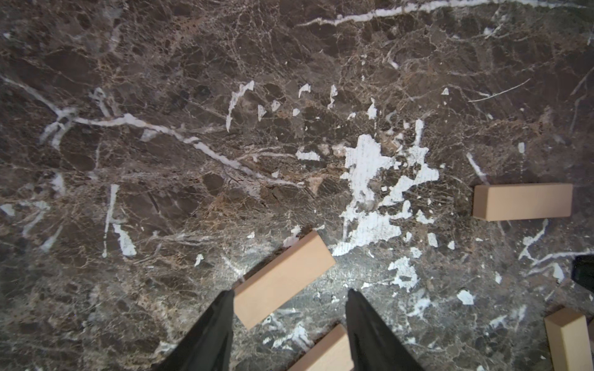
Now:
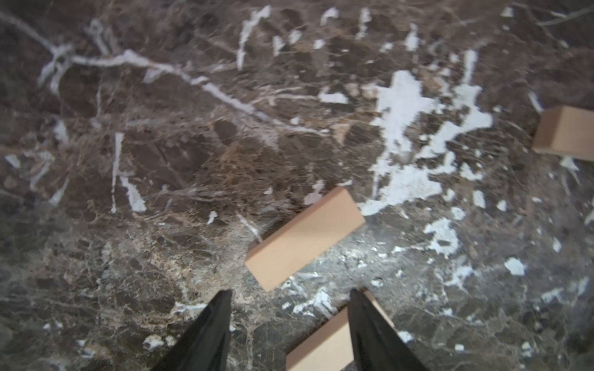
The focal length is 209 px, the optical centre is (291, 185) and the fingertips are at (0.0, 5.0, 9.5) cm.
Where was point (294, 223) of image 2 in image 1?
[276, 263]
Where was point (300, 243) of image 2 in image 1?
[280, 281]
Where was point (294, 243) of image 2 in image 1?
[275, 281]
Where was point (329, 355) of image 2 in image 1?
out of view
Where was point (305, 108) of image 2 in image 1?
[284, 164]
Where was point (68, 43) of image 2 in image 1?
[72, 107]
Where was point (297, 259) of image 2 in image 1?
[278, 296]
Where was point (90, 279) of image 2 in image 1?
[76, 322]
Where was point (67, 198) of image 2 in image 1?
[59, 244]
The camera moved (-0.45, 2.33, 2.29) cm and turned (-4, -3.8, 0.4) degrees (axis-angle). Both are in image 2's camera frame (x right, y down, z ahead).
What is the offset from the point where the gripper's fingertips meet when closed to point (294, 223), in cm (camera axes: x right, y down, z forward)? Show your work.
Same point in image 1: (276, 263)
Lens distortion: small, but non-square pixels can throw off triangulation
Depth ≈ 15.3 cm
Right of the camera ≈ 0.2 cm
Down from the camera ≈ 2.6 cm
Offset = (right, down, depth) - fingertips = (0.2, 2.6, 15.3) - (0.0, 5.0, 9.5) = (0.2, -2.4, 5.8) cm
Between the fingers? no
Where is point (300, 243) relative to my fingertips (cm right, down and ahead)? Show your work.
Same point in image 1: (280, 281)
Lens distortion: small, but non-square pixels can throw off triangulation
Depth ≈ 15.1 cm
Right of the camera ≈ 0.6 cm
Down from the camera ≈ 3.9 cm
Offset = (right, down, depth) - fingertips = (0.6, 3.9, 15.1) - (0.0, 5.0, 9.5) = (0.6, -1.1, 5.6) cm
Between the fingers? no
